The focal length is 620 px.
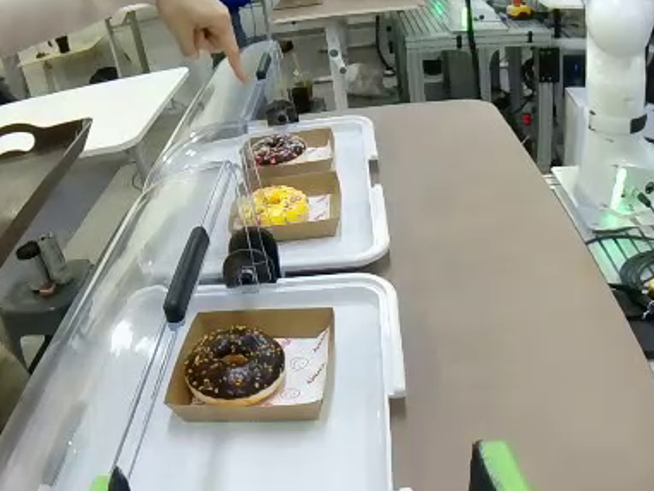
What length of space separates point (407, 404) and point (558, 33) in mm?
2112

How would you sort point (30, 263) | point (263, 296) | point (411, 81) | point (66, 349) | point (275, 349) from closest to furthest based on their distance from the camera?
point (66, 349) < point (275, 349) < point (263, 296) < point (30, 263) < point (411, 81)

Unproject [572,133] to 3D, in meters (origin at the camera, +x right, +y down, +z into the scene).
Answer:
(1.004, -0.462, 2.388)

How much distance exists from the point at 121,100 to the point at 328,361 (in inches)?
46.03

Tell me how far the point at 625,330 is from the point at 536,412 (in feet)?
0.51

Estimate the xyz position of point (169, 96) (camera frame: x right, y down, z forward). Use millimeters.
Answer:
(-380, -369, 1469)

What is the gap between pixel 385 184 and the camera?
89.0cm

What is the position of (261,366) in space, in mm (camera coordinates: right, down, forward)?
(-57, 108, 545)

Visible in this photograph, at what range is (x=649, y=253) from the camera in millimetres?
910

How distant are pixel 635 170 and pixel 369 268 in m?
0.58

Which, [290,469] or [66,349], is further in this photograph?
[290,469]

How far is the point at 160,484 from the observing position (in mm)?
474

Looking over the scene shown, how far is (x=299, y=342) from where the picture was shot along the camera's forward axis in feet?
2.00

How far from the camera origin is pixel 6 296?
5.424 feet

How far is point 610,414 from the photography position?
0.50m

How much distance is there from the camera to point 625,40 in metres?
0.86

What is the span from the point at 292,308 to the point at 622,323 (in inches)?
13.42

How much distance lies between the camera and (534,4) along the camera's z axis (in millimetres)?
2286

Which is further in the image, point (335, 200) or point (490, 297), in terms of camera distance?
point (335, 200)

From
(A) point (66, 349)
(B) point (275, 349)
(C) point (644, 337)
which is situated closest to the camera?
(A) point (66, 349)

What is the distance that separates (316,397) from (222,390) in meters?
0.08

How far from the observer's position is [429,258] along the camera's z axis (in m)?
0.72

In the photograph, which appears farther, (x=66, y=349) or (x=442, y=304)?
(x=442, y=304)
